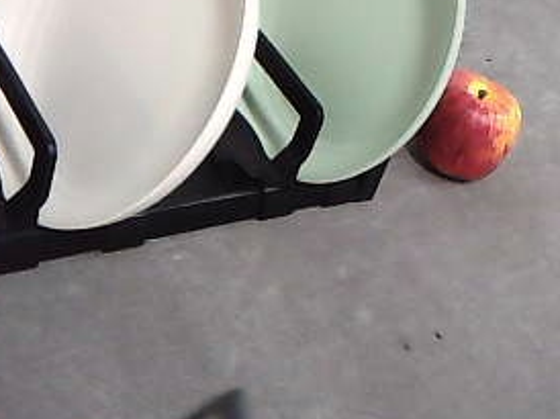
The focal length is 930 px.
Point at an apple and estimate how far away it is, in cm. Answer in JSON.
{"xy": [469, 135], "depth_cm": 64.7}
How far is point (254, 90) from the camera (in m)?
0.62
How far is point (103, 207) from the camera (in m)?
0.47
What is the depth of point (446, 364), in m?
0.54
